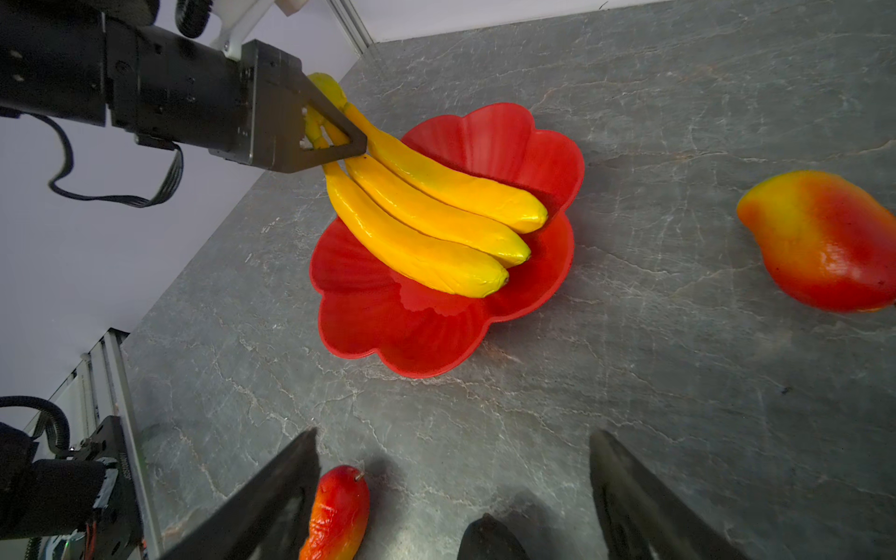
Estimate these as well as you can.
fingertip-to-fruit bowl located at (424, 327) distance	0.177 meters
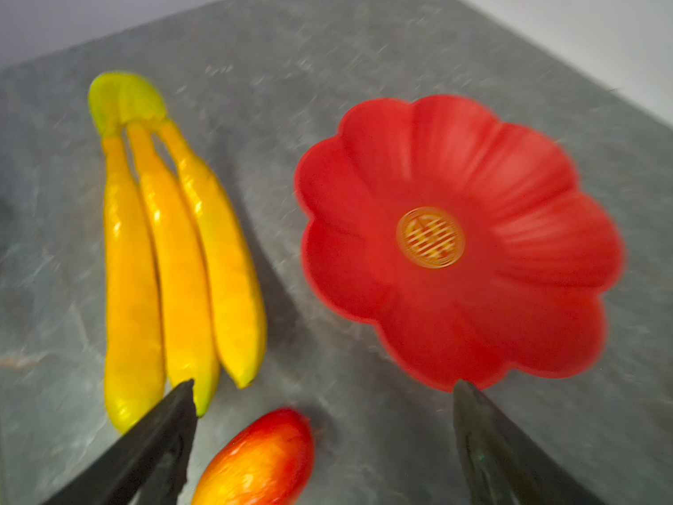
fingertip-to-fruit bowl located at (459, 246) distance	0.228 meters
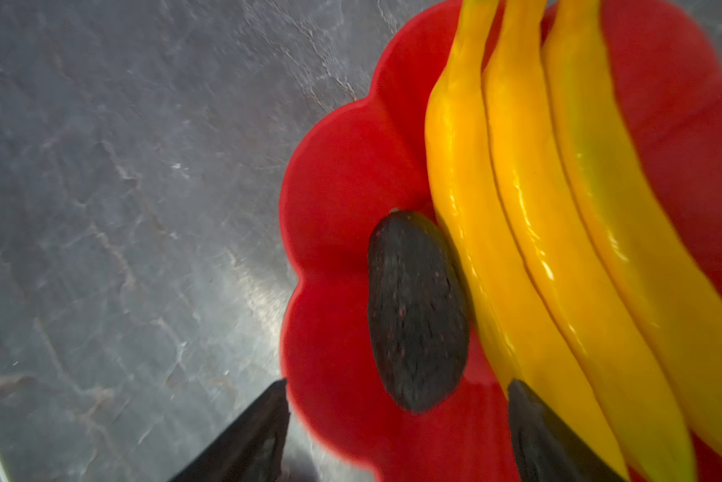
fingertip-to-fruit bowl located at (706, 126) distance	0.185 meters
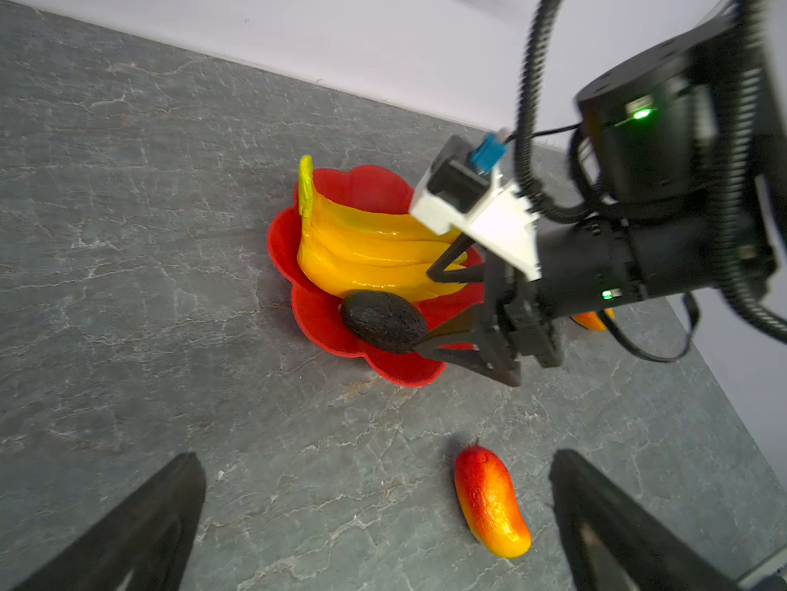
fingertip-to-fruit bowl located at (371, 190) distance	0.376 meters
